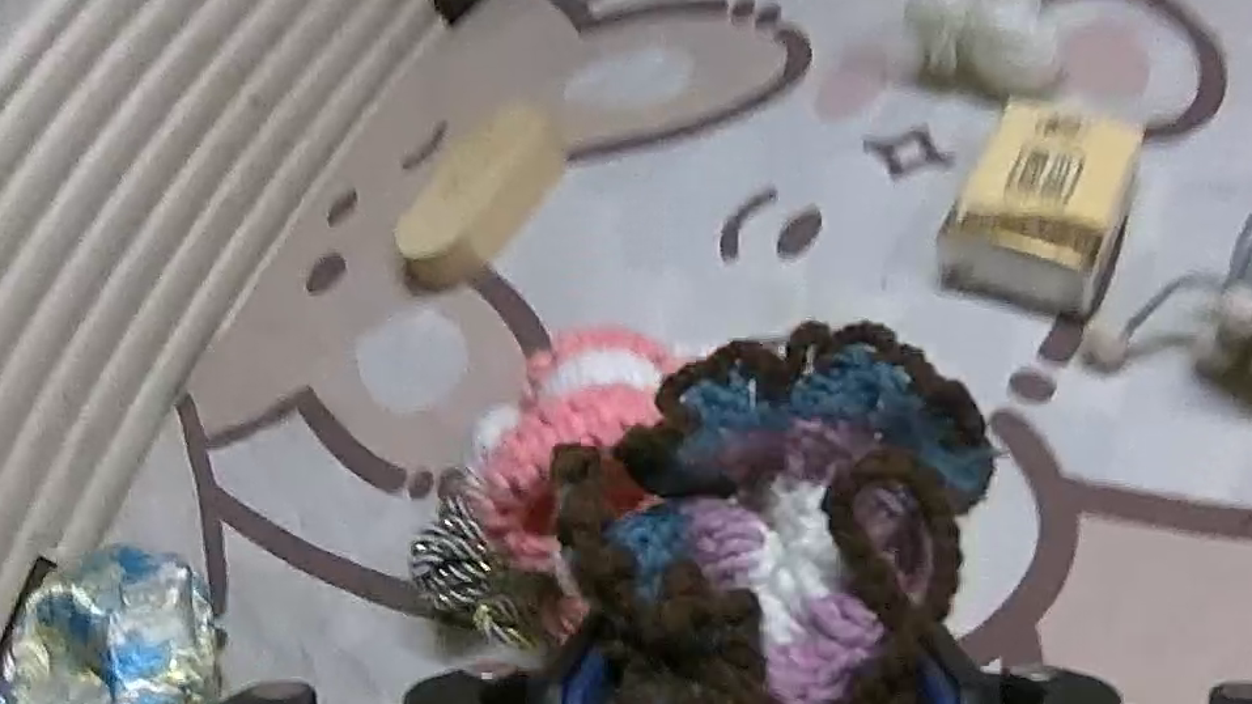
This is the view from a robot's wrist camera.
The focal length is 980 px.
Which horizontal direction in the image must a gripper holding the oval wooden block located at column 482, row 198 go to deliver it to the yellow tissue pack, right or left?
Right
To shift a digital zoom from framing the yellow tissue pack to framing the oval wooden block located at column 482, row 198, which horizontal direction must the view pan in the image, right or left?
Left
